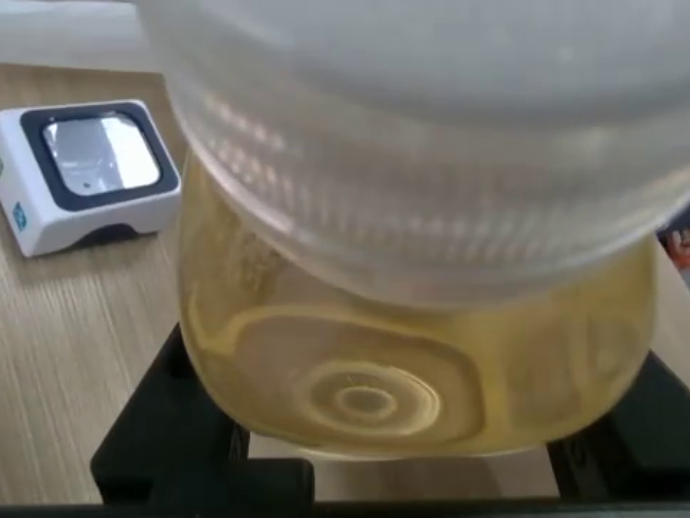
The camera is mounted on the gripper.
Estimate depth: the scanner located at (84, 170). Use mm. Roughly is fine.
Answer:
333 mm
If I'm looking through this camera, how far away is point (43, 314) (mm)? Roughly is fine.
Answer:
331 mm
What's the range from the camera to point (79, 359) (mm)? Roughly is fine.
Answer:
334 mm
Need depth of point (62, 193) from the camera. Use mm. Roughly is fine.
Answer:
319 mm
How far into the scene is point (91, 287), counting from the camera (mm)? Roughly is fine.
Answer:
361 mm
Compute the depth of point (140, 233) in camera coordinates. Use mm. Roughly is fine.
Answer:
397 mm
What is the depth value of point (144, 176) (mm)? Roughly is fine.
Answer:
362 mm
